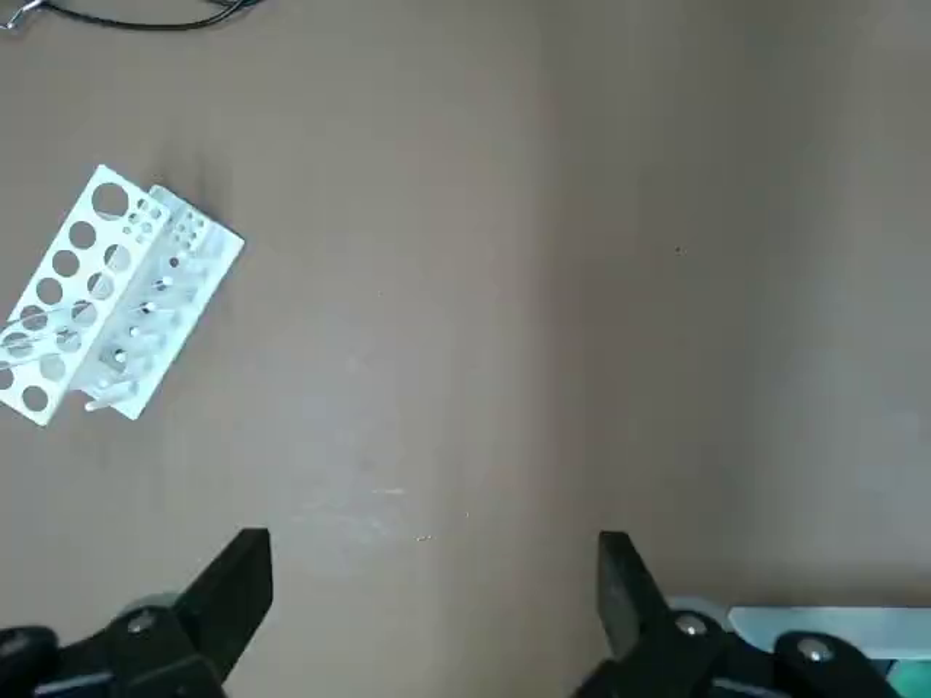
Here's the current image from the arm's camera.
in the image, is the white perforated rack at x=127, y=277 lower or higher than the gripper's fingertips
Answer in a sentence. The white perforated rack at x=127, y=277 is higher in the image.
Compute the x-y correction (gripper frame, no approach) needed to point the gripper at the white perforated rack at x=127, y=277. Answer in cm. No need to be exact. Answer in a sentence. Relative to where the gripper currently aims, the white perforated rack at x=127, y=277 lies 28 centimetres left and 8 centimetres up.
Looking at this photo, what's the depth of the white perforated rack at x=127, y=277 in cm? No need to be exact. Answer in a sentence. The range from the camera to the white perforated rack at x=127, y=277 is 47 centimetres.
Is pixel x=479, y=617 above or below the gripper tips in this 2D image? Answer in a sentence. In the 2D image, pixel x=479, y=617 is below the gripper tips.
